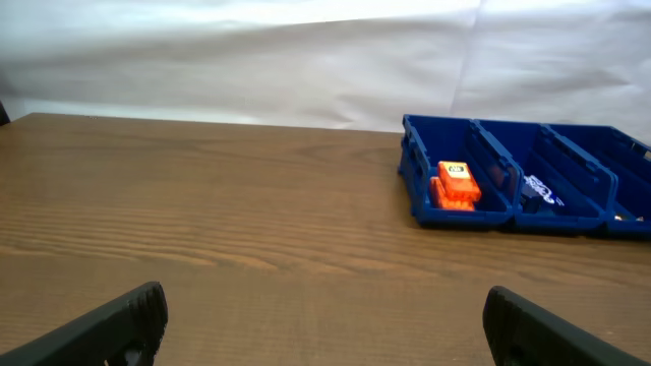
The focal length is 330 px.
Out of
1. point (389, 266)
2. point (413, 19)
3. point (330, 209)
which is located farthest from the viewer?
point (413, 19)

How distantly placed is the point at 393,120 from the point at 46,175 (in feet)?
1.795

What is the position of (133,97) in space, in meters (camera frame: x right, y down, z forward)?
(-0.347, -0.162, 0.610)

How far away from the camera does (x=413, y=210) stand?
40.6 centimetres

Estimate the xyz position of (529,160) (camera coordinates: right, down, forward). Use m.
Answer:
(0.311, -0.035, 0.485)

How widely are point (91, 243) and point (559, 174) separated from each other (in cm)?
55.9

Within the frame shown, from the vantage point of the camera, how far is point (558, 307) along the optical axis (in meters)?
0.302

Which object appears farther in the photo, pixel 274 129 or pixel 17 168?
pixel 274 129

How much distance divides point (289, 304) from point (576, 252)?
0.324 metres

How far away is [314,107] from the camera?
1.995 feet

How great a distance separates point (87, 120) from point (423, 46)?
0.609m

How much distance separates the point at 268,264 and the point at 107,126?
44.9 cm

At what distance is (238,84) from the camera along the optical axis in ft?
1.942

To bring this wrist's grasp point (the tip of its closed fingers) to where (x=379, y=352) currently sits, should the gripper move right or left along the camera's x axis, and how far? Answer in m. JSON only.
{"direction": "right", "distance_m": 0.047}

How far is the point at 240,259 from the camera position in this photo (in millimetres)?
333

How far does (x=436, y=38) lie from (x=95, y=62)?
595 mm

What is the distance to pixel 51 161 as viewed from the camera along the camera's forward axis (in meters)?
0.473

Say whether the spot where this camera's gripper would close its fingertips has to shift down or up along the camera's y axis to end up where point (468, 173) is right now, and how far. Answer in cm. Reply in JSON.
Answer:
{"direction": "up", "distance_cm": 4.9}

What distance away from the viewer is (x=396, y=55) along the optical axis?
21.89 inches

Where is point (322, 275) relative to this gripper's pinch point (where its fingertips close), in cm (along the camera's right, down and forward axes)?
(0.3, 5.3, 22.5)

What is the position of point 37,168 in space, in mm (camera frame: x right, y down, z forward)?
(-394, -22, 455)

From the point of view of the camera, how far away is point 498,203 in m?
0.373

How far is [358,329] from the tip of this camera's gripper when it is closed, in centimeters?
19.9

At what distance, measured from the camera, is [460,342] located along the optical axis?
0.269m

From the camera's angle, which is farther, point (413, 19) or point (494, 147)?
point (413, 19)

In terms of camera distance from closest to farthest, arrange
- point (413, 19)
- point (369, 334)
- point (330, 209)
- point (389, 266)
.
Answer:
point (369, 334) → point (389, 266) → point (330, 209) → point (413, 19)

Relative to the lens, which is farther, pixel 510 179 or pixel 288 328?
pixel 510 179
